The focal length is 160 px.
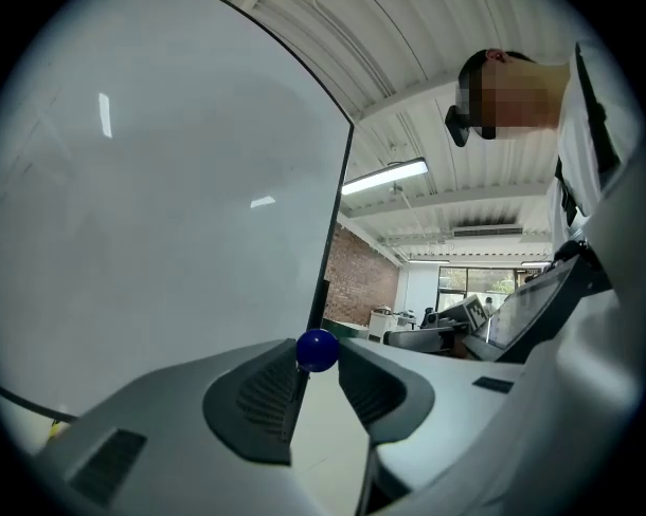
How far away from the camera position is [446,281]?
4.963m

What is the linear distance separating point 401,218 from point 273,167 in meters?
4.133

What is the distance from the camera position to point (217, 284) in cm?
24.7

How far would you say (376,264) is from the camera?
4985 mm

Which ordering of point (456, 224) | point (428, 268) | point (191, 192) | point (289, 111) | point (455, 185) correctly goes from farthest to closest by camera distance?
point (428, 268) → point (456, 224) → point (455, 185) → point (289, 111) → point (191, 192)

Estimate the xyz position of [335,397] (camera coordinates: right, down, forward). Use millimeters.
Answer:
(157, 1747, 1638)

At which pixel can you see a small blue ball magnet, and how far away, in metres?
(317, 349), 0.101 metres

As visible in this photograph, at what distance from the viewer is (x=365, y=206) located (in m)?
3.795

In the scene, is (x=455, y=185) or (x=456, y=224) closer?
(x=455, y=185)

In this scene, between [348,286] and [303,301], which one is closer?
[303,301]

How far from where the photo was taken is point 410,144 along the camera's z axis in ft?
6.063

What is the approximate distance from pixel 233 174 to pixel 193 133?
10.7cm

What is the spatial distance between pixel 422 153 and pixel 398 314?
521.6cm

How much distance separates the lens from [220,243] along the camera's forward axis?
0.819 feet

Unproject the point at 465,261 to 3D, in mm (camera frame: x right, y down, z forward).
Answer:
(4931, 142, 4502)

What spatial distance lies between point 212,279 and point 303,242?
226 mm

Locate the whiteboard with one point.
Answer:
[160, 199]

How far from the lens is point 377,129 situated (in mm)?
1770

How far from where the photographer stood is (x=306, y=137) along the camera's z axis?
0.391 meters
